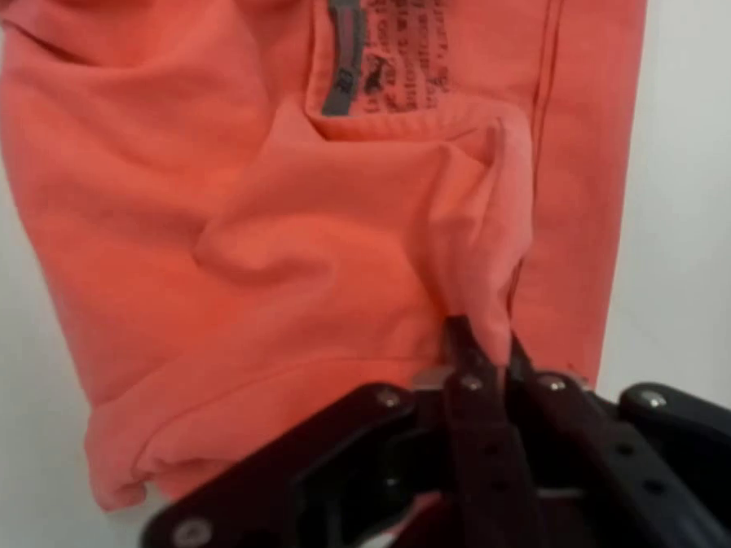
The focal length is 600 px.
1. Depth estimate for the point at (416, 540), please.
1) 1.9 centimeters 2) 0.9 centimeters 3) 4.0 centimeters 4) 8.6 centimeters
4) 8.6 centimeters
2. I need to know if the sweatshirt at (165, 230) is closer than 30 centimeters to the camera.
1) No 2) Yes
2) Yes
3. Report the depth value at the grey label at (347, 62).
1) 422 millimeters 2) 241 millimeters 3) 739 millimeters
2) 241 millimeters
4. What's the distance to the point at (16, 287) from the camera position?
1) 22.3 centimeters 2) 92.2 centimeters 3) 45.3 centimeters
1) 22.3 centimeters
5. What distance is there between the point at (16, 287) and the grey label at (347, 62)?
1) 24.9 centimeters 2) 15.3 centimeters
2) 15.3 centimeters
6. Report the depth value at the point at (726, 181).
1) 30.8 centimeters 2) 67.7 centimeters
1) 30.8 centimeters
